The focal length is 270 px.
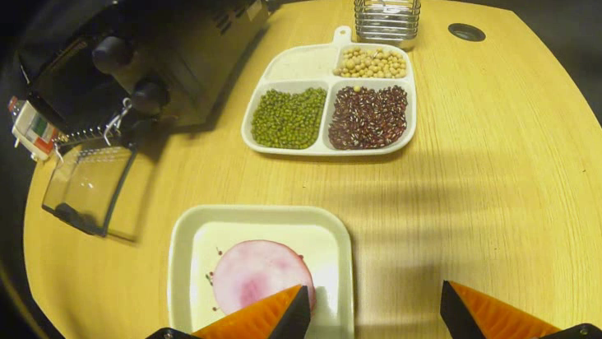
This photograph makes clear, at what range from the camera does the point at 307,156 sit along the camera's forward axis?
8.53 inches

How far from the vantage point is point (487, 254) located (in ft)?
0.46

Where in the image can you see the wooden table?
(516, 191)

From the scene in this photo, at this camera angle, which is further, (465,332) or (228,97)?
(228,97)

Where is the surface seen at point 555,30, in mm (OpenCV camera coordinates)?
(447, -326, 250)

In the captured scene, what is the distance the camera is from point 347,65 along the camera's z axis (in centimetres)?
23.2

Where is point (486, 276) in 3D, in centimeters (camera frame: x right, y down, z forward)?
(12.2, 8.5, 13.3)

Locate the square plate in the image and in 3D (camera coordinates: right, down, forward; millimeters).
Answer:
(196, 240), at (-92, 65, 205)

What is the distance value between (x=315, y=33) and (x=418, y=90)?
0.18 meters

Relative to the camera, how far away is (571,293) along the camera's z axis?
96 mm

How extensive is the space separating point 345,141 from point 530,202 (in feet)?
0.52

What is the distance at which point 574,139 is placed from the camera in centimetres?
15.2

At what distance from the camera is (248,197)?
213 mm

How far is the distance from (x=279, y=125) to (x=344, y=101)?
0.199ft

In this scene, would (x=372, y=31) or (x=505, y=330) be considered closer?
(x=505, y=330)

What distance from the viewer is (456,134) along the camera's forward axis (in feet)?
0.63

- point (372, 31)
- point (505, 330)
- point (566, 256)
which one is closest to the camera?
point (505, 330)

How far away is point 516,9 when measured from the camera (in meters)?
0.27

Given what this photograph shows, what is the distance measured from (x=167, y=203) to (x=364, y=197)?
0.617 ft
